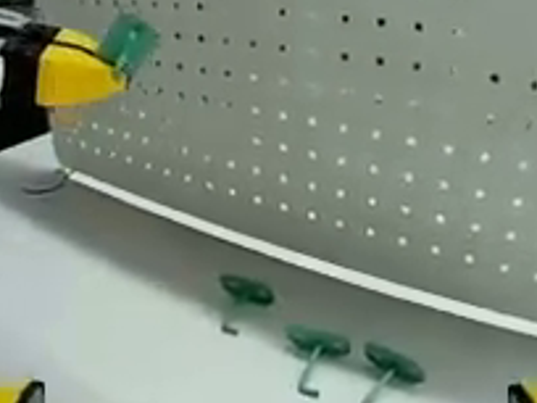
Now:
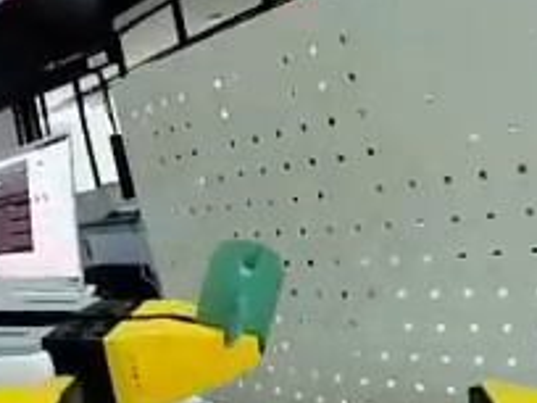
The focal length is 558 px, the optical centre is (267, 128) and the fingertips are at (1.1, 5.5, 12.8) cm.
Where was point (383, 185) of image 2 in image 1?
[284, 9]
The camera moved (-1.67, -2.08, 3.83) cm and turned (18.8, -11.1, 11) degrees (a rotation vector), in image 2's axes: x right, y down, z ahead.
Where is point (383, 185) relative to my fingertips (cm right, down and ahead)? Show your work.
Same point in image 1: (284, 9)
Lens distortion: too large to triangulate
Depth ≈ 37.1 cm
Right of the camera = (x - centre x) · depth / focal length = (383 - 267) · 37.1 / 558 = 7.7 cm
Down from the camera = (y - centre y) · depth / focal length = (185 - 128) · 37.1 / 558 = 3.8 cm
Offset = (right, down, depth) - fingertips = (7.7, 3.8, 37.1) - (1.1, 5.5, 12.8) = (6.6, -1.7, 24.3) cm
Between the fingers? no
